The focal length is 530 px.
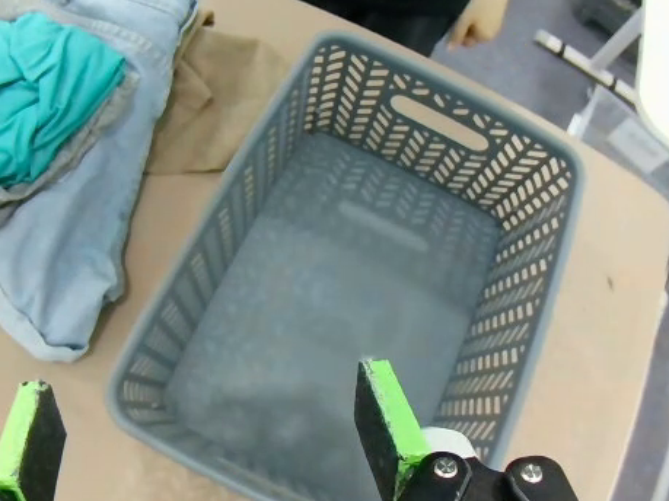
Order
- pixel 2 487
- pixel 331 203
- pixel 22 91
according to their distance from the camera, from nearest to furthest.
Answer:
1. pixel 2 487
2. pixel 22 91
3. pixel 331 203

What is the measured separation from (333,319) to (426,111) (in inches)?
8.71

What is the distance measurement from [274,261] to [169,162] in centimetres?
12.2

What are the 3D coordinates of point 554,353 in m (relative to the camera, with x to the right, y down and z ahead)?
(0.183, 0.085, 0.408)

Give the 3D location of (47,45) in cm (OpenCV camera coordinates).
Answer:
(-20.7, -14.9, 32.4)

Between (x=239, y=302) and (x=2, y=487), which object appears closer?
(x=2, y=487)

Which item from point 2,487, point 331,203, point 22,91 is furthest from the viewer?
point 331,203

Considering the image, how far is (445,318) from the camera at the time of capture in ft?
1.350

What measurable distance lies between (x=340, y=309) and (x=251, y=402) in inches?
3.94

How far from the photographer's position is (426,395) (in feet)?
1.284

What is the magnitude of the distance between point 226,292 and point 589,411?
312 mm

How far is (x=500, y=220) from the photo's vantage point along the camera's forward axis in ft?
1.435

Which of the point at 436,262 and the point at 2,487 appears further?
the point at 436,262

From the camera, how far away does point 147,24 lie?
0.383 metres

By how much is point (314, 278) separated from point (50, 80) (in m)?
0.250

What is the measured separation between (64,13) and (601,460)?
582 millimetres

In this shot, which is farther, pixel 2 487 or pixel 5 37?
pixel 5 37

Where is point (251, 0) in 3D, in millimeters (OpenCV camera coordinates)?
(-83, -254, 492)

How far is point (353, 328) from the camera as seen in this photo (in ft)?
1.336

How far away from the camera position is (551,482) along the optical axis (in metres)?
0.089

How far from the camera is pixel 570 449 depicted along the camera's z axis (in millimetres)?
378

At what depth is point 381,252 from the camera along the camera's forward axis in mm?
428

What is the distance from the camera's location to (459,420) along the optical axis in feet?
1.120
